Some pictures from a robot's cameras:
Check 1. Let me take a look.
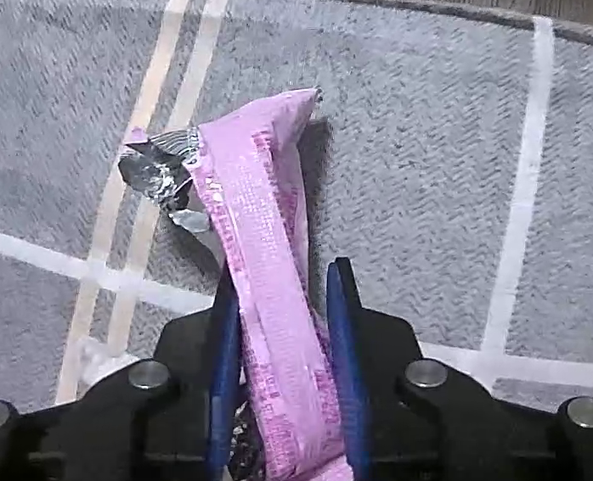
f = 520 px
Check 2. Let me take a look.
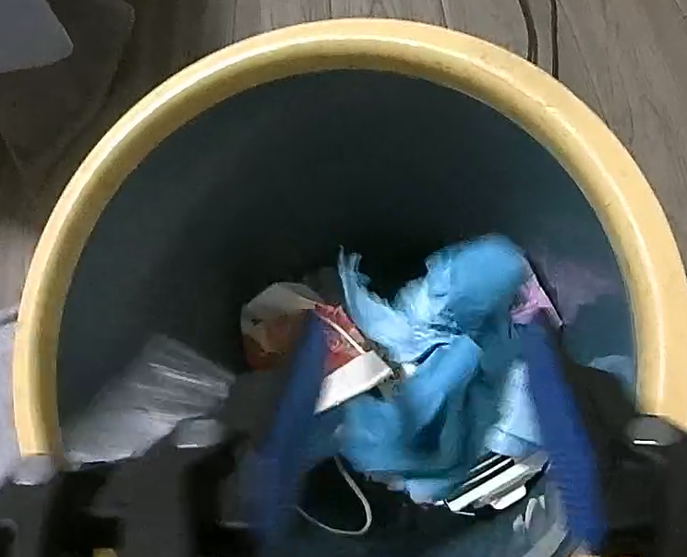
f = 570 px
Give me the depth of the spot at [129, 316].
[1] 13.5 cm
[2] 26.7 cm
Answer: 2
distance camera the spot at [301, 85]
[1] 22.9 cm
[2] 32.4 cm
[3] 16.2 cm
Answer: 1
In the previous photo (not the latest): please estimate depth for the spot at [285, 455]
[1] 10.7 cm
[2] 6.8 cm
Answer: 1
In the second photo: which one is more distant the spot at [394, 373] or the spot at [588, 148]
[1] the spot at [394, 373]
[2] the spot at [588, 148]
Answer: 1
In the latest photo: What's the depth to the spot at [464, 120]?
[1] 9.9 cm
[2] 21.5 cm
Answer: 2
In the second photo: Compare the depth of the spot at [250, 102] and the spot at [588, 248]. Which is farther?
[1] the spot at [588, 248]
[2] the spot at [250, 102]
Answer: 2
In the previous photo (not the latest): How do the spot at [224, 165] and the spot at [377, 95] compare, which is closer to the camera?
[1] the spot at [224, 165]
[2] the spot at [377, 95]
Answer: 1
